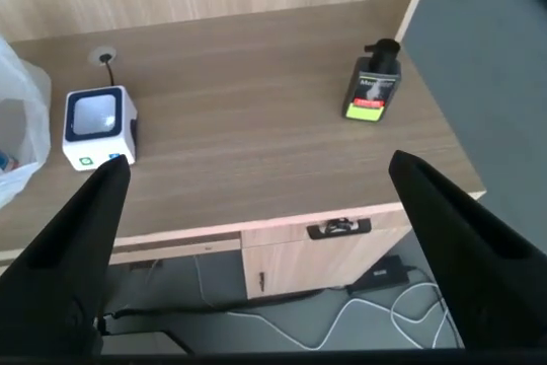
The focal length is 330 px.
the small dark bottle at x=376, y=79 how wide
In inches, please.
The small dark bottle at x=376, y=79: about 2.5 inches.
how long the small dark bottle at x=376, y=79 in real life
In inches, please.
5.1 inches, roughly.
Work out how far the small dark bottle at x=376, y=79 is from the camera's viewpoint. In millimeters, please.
The camera is 471 millimeters from the small dark bottle at x=376, y=79.
